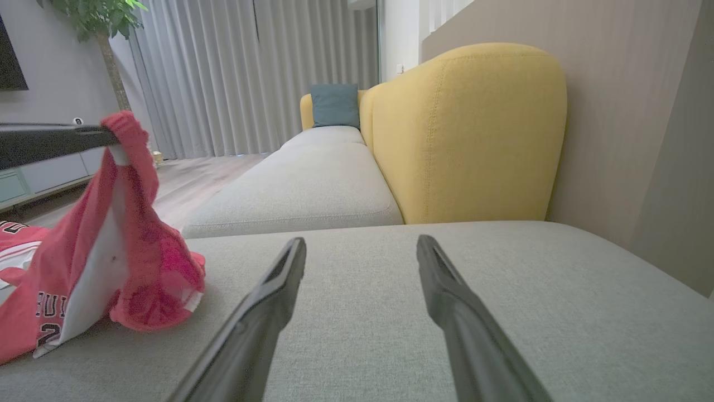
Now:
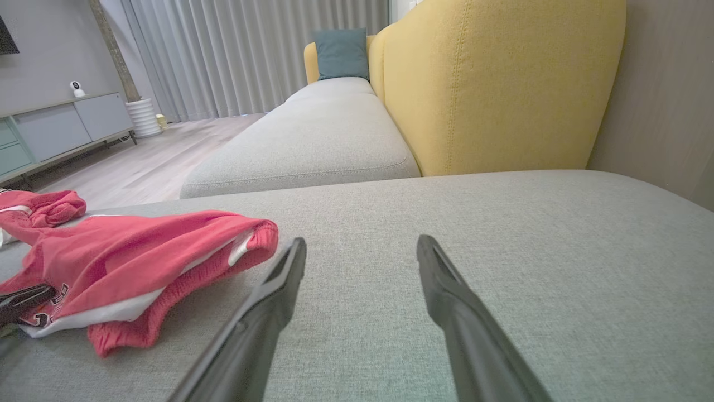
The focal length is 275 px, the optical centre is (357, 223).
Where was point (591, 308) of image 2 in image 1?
[522, 336]
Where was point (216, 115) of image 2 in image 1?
[213, 154]
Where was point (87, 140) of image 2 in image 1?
[84, 174]
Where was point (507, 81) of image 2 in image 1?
[471, 147]
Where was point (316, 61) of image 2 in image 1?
[311, 111]
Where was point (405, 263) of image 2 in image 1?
[381, 299]
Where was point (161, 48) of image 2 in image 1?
[165, 91]
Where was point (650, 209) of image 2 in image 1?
[584, 256]
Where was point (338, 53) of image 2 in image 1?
[332, 104]
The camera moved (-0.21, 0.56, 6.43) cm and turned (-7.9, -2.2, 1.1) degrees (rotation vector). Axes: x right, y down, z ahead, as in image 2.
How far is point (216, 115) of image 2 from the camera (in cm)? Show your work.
Match in image 1: (213, 154)
Lens distortion: small
With the camera's turn undone = (213, 154) rotated by (7.9, 2.2, -1.1) degrees = (218, 117)
Disparity in x = 218 - 216 = 2 px, too small to triangulate
Depth by eye ~ 354.0 cm
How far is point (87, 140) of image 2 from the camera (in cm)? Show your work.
Match in image 1: (84, 174)
Lens distortion: too large to triangulate
Depth by eye ~ 214.5 cm
